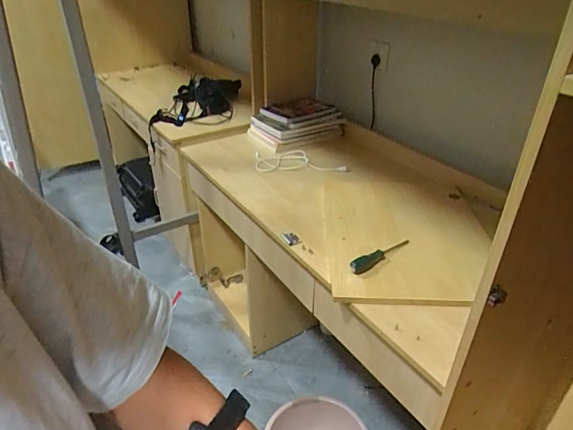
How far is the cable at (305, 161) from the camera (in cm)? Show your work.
Edges: (255, 167), (347, 167)
True size across the line of sight ≈ 31.0 cm
Size in pixels = 347 - 255 = 92 px
Focal length ≈ 420 px
Depth = focal length · true size / size in pixels = 420 · 31.0 / 92 = 141.5 cm
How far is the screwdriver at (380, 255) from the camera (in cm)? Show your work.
Edges: (351, 270), (409, 241)
True size across the line of sight ≈ 14.8 cm
Size in pixels = √((409 - 351)² + (270 - 241)²) = 65 px
Depth = focal length · true size / size in pixels = 420 · 14.8 / 65 = 95.6 cm
